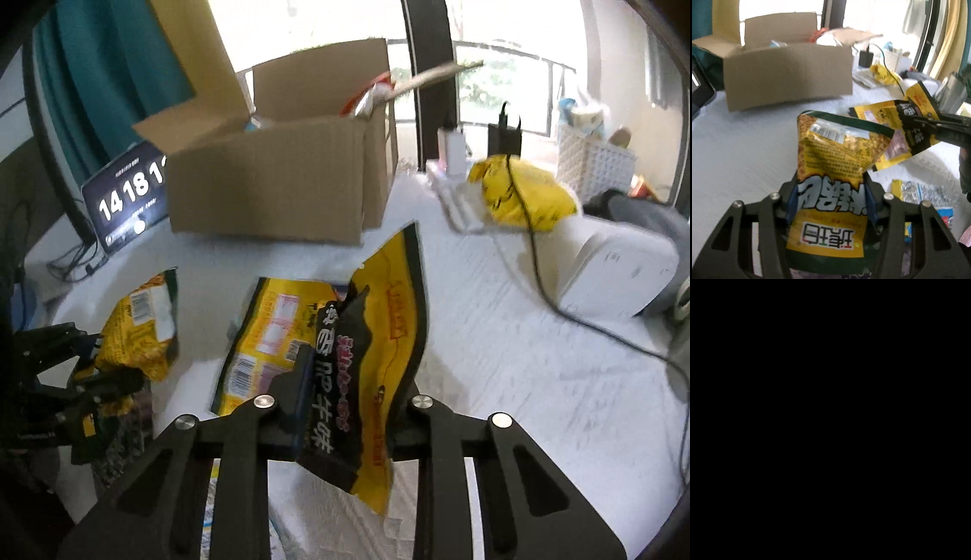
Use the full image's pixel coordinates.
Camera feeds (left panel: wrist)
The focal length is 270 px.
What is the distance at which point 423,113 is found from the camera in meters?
0.371

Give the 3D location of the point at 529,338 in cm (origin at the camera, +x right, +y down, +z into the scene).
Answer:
(14.0, 4.2, 15.9)

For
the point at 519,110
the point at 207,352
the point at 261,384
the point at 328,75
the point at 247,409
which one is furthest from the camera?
the point at 519,110

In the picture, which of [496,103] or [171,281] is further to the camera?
[496,103]

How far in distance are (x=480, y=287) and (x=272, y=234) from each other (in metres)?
0.206

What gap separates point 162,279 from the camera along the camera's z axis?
174 mm

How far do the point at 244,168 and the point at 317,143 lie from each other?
0.084 m

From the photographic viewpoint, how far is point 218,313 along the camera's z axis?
23.7 cm

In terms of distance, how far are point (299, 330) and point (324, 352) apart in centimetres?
5.1

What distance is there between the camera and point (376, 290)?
98 millimetres

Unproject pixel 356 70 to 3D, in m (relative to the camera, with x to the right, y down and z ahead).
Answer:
(0.026, -0.355, 0.342)

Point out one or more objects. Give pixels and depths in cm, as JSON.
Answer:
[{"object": "yellow-black bag", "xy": [367, 344], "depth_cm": 9.5}]

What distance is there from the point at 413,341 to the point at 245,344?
0.127 meters

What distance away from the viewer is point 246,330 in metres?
0.173

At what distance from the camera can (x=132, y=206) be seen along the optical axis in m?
0.390

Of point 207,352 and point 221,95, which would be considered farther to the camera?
point 221,95

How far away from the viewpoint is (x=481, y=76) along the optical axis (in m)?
1.204

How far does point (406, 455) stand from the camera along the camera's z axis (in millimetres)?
67
